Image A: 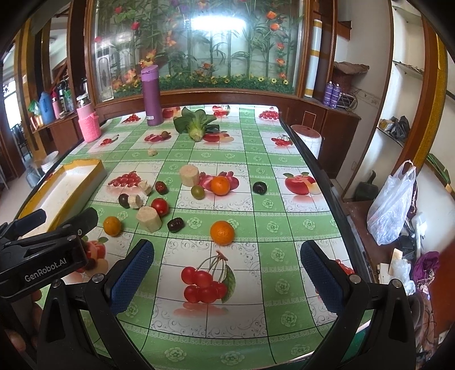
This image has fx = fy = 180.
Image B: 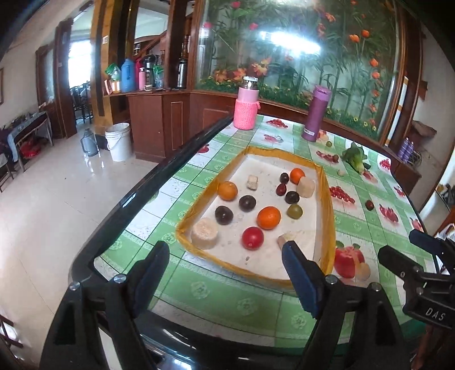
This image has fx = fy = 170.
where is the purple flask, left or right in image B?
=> right
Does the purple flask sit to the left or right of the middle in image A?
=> left
